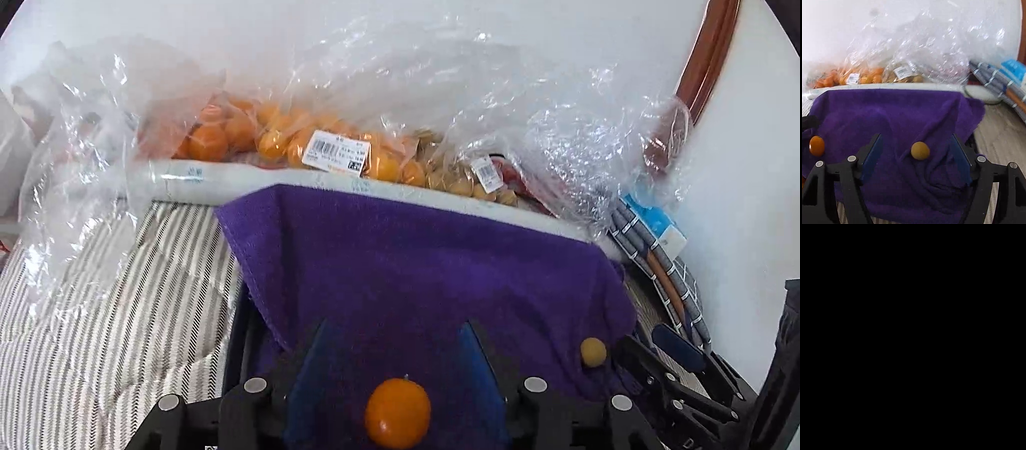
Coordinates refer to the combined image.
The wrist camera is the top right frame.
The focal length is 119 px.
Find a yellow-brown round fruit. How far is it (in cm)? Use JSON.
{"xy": [920, 150], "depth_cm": 14.4}
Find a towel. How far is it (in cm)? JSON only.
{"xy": [894, 112], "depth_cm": 21.9}
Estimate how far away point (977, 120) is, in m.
0.19
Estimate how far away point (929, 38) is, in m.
0.27
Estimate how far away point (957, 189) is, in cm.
10.9
